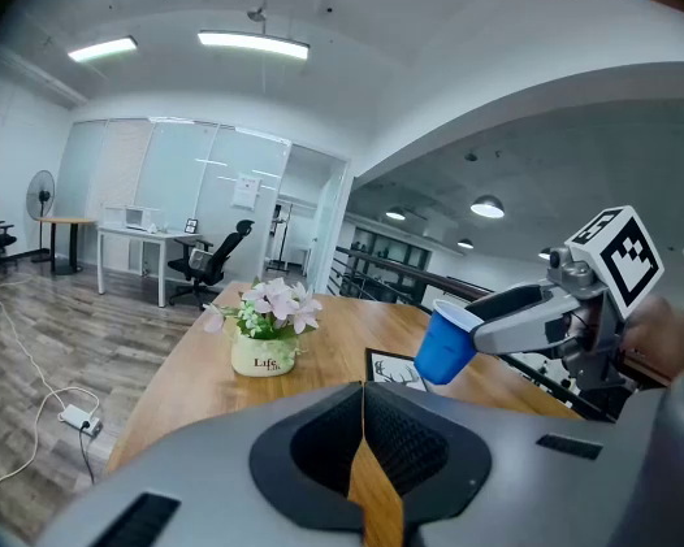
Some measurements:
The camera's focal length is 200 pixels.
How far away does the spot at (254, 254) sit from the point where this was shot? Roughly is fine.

10ft.

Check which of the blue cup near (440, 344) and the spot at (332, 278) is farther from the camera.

The spot at (332, 278).

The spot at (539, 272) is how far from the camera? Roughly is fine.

11ft.

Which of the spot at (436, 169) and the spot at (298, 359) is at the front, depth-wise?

The spot at (298, 359).

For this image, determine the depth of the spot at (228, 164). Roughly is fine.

8ft.

